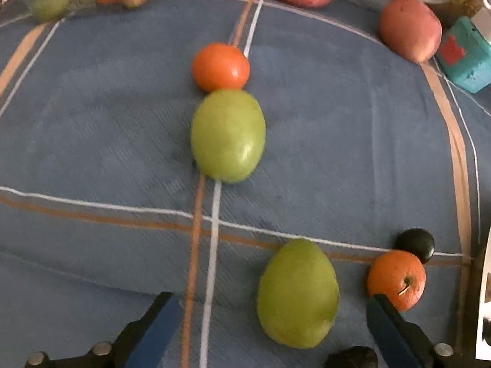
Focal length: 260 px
Q1. How wide is the green fruit at 299,293, for grasping purposes? (in centimetres) Format: JSON
A1. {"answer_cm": 3.9}

